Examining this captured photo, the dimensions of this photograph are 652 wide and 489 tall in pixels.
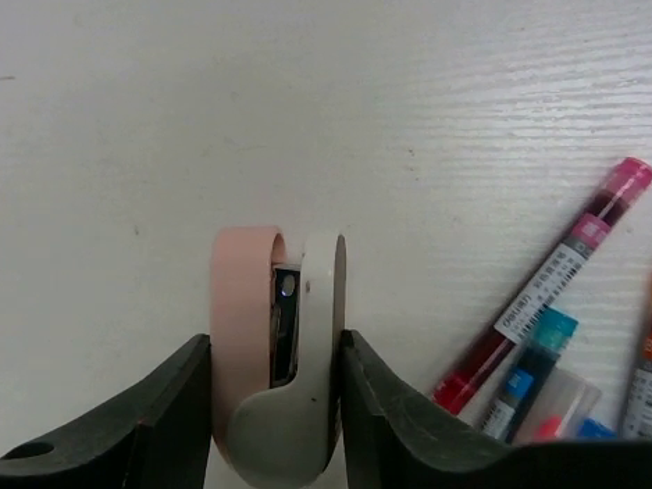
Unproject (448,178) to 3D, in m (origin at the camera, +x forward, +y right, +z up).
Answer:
(0.163, 0.035, 0.019)

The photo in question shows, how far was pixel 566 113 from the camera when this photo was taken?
0.158m

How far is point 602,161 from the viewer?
0.510 ft

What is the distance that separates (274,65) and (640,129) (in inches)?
4.20

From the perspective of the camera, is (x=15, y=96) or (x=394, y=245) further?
(x=15, y=96)

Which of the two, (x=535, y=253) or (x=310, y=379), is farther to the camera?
(x=535, y=253)

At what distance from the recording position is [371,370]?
4.41 inches

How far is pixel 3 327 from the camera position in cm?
19.3

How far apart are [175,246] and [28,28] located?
9.8cm

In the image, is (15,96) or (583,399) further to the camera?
(15,96)

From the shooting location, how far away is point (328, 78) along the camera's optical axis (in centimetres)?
17.2

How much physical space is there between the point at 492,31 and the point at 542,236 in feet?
0.199

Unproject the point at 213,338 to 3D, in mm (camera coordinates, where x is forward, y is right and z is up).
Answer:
(136, -28, -24)

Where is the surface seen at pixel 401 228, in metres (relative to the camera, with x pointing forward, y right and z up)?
(0.166, 0.022, 0.005)

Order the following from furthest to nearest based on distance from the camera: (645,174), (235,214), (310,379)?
(235,214) → (645,174) → (310,379)

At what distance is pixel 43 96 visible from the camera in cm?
19.2

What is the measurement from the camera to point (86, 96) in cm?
18.9

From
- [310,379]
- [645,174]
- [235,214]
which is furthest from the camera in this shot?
[235,214]

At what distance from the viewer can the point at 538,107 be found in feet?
0.523

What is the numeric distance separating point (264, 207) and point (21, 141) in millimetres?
96

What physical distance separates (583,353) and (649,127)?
6.4cm

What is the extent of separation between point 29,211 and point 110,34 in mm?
69

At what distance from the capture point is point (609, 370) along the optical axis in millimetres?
153
